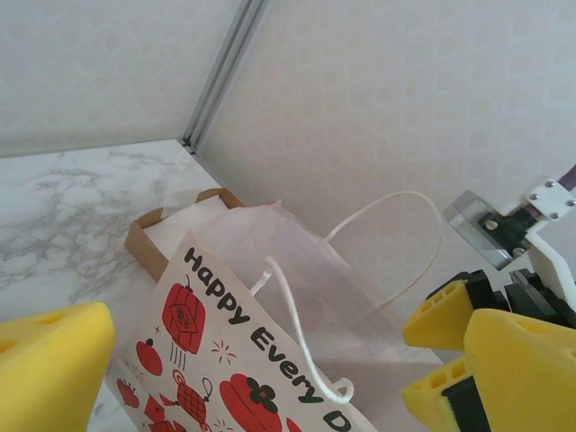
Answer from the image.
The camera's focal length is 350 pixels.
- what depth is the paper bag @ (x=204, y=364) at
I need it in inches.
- 11.0 inches, roughly.
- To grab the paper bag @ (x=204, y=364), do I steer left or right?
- The paper bag @ (x=204, y=364)? left.
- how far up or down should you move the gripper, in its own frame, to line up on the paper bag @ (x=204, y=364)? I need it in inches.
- Shift 6.6 inches down.
